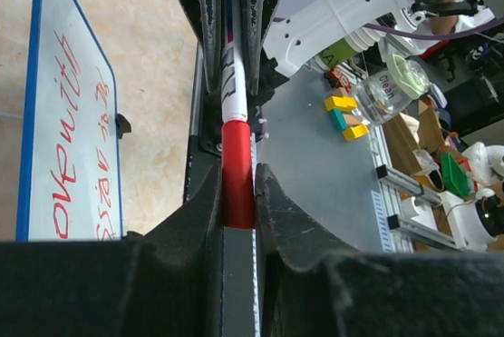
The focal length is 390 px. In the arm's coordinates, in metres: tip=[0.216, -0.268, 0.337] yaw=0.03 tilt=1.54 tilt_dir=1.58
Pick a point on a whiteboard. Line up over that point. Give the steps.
Whiteboard: pixel (70, 202)
Going straight down, the gripper lands at: (241, 173)
Gap right in the picture ≈ -0.019 m
Gap up in the picture ≈ 0.057 m (measured in the arm's xy plane; from this camera angle, the point appears below the landing spot)
Picture right, in the arm's axes = (cos(yaw), sin(yaw)) = (cos(0.03), sin(0.03)) = (1.000, 0.030)
Picture up, in the arm's axes = (-sin(yaw), cos(yaw)) = (-0.030, 1.000)
Move = gap right × picture right + gap up × picture up = -0.019 × (1.000, 0.030) + 0.057 × (-0.030, 1.000) = (-0.021, 0.056) m
Target = tip + move = (0.216, -0.268) + (-0.021, 0.056) = (0.195, -0.212) m
Length of the move = √((-0.021)² + 0.056²) = 0.060 m
Lined up before the move (within 0.02 m)? 0.060 ≥ 0.02, so no
